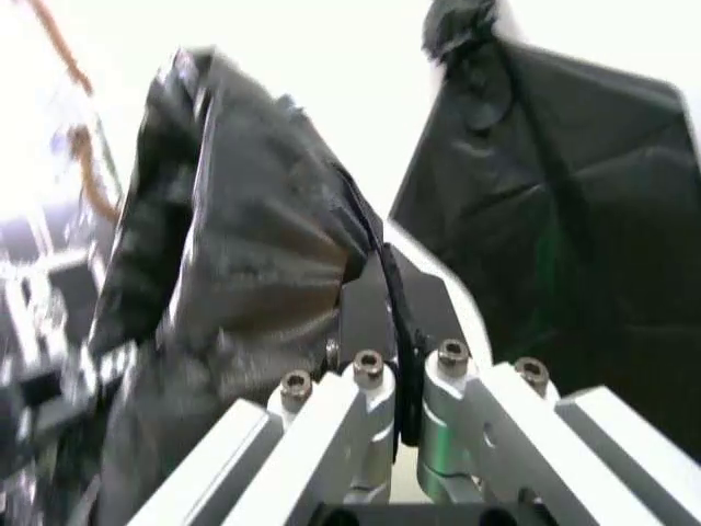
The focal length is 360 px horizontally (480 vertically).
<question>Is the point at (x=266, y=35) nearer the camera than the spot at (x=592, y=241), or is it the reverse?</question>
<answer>the spot at (x=592, y=241)</answer>
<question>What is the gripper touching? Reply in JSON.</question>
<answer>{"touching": "thin, dark, flexible material between the fingers"}</answer>
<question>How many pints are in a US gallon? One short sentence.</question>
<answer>There are eight US pints in one US gallon.</answer>
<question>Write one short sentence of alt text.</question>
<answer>A silver robotic gripper reaches between sheets of shiny black material against a bright background.</answer>
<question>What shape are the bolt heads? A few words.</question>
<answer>Round, with a central socket</answer>
